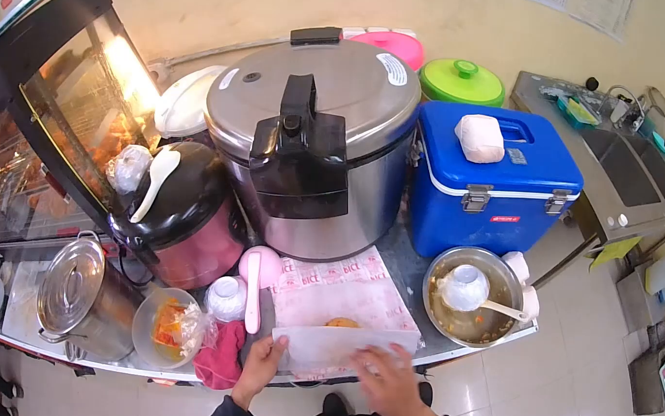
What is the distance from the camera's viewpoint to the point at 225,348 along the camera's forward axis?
471mm

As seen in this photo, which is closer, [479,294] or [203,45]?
[479,294]

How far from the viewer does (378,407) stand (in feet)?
1.21

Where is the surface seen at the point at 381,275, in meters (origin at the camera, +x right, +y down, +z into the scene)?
(0.105, 0.145, 0.624)

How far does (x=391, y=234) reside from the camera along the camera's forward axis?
2.274ft

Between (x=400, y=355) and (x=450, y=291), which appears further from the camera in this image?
(x=450, y=291)

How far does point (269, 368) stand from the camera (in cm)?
43.6

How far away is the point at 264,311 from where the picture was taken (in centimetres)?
58.8

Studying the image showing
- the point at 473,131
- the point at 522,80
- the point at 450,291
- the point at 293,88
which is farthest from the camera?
the point at 522,80

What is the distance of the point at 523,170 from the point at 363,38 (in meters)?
0.54

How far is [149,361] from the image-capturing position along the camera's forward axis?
48.5 cm

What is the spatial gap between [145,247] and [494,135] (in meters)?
0.61

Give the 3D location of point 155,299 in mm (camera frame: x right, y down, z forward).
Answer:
(-390, 193, 550)

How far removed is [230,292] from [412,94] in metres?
0.48

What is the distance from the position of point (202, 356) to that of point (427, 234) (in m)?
0.50

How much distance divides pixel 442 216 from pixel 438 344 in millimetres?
256

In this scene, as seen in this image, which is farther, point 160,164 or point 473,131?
point 160,164

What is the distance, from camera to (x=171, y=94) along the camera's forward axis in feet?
2.23

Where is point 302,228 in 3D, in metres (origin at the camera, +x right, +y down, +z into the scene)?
(-0.059, 0.040, 0.594)

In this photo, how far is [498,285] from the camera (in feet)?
1.84

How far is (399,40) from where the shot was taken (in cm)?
68.8

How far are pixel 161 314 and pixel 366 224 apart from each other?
48.6cm

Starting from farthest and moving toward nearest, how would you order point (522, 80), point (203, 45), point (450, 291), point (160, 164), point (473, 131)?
1. point (522, 80)
2. point (203, 45)
3. point (450, 291)
4. point (160, 164)
5. point (473, 131)
